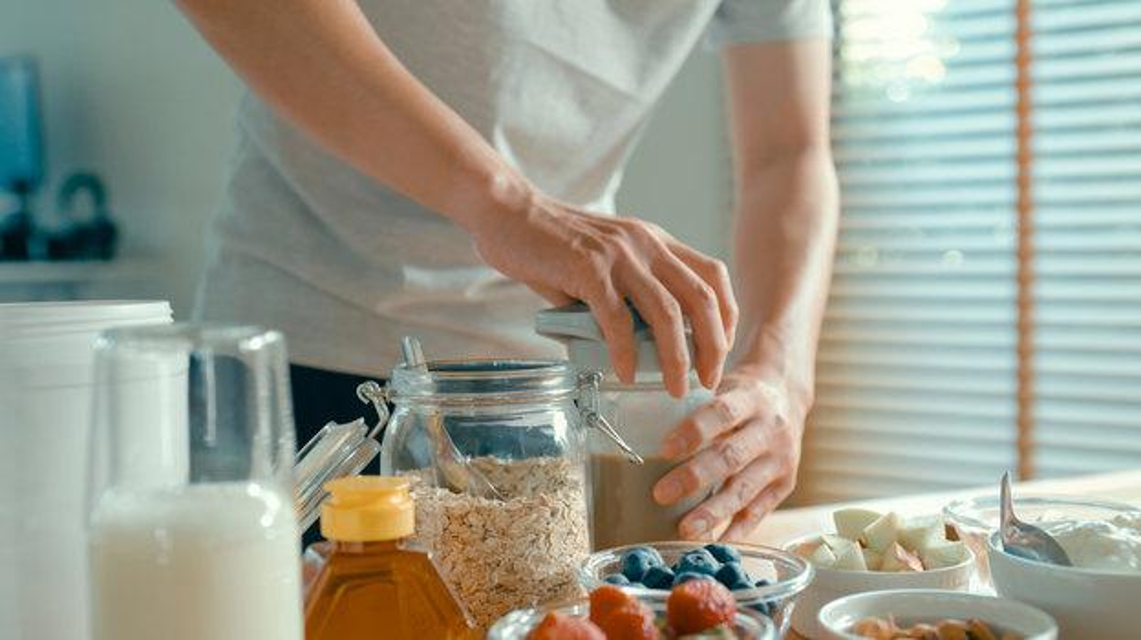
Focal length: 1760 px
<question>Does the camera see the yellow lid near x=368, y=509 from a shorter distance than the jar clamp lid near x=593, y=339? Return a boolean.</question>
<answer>true</answer>
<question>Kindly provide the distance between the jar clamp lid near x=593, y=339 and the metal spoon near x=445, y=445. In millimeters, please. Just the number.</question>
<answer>135</answer>
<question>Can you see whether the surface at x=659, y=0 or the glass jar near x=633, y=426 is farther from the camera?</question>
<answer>surface at x=659, y=0</answer>
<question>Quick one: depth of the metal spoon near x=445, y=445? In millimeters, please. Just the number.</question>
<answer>977</answer>
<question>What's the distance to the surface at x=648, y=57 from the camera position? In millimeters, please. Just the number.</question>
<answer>1482</answer>
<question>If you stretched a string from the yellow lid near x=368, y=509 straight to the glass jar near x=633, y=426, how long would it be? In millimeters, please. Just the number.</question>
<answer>280</answer>
